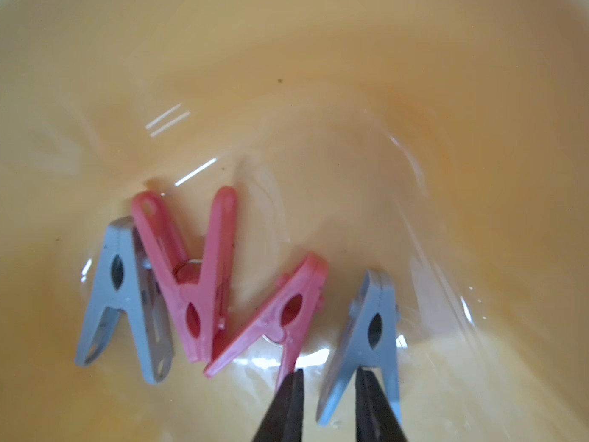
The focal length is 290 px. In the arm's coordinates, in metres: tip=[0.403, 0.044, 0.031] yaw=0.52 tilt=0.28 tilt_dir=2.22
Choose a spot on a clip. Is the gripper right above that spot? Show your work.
Clip: pixel (282, 319)
Where the gripper would land: (333, 384)
Error right in the image ≈ -0.018 m
Error up in the image ≈ 0.021 m
Image right, in the arm's axes = (cos(yaw), sin(yaw)) = (cos(0.52), sin(0.52)) = (0.868, 0.497)
Image up, in the arm's axes = (-sin(yaw), cos(yaw)) = (-0.497, 0.868)
Move = error right · image right + error up · image up = -0.018 · (0.868, 0.497) + 0.021 · (-0.497, 0.868) = (-0.026, 0.009) m
New position = tip + move = (0.403, 0.044) + (-0.026, 0.009) = (0.377, 0.053) m
Distance to move = √((-0.026)² + 0.009²) = 0.028 m
Lined up (within 0.02 m)? 0.028 ≥ 0.02, so no
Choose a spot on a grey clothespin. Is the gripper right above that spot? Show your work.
Grey clothespin: pixel (124, 291)
Where the gripper would land: (333, 384)
Error right in the image ≈ -0.072 m
Error up in the image ≈ 0.029 m
Image right, in the arm's axes = (cos(yaw), sin(yaw)) = (cos(0.52), sin(0.52)) = (0.868, 0.497)
Image up, in the arm's axes = (-sin(yaw), cos(yaw)) = (-0.497, 0.868)
Move = error right · image right + error up · image up = -0.072 · (0.868, 0.497) + 0.029 · (-0.497, 0.868) = (-0.077, -0.011) m
New position = tip + move = (0.403, 0.044) + (-0.077, -0.011) = (0.326, 0.033) m
Distance to move = √((-0.077)² + (-0.011)²) = 0.078 m
Lined up (within 0.02 m)? 0.078 ≥ 0.02, so no
